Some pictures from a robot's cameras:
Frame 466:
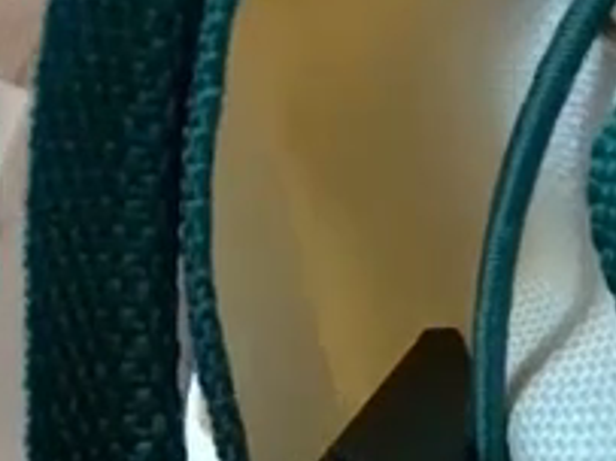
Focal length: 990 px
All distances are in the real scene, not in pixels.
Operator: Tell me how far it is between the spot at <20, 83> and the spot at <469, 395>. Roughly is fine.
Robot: 8 inches
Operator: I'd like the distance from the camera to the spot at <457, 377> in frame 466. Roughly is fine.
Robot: 4 inches
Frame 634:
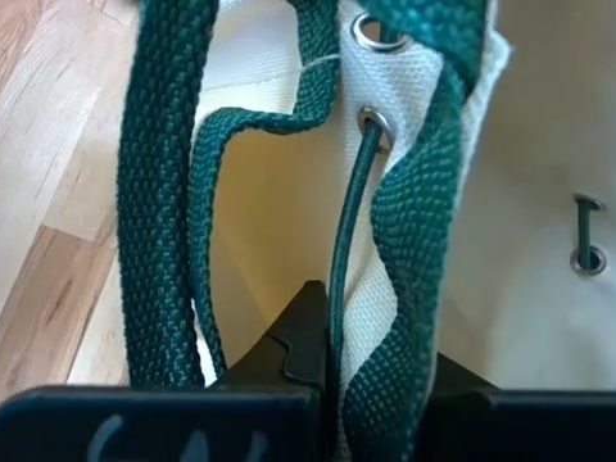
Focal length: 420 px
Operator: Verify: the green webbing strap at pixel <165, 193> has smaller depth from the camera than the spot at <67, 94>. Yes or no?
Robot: yes
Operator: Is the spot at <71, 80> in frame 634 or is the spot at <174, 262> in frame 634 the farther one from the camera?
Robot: the spot at <71, 80> in frame 634
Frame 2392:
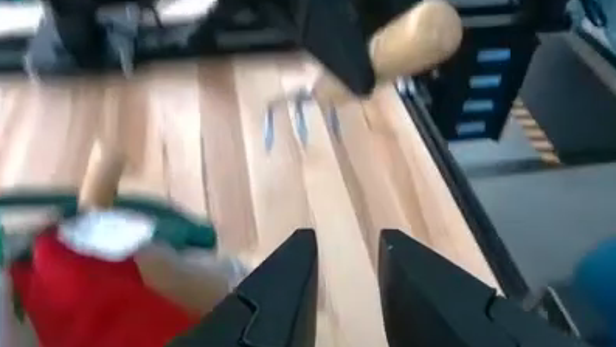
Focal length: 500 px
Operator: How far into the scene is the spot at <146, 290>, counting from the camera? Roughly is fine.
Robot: 10 inches
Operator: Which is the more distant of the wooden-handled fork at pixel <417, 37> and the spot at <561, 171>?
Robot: the spot at <561, 171>
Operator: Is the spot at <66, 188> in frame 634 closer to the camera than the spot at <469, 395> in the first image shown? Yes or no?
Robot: no
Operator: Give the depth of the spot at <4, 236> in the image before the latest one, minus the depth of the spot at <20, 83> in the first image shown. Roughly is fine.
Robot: -2 inches
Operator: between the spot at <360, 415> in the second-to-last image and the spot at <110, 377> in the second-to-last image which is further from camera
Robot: the spot at <110, 377> in the second-to-last image
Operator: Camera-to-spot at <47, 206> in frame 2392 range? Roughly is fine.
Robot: 10 inches
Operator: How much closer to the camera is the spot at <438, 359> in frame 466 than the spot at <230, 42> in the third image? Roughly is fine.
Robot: 21 inches
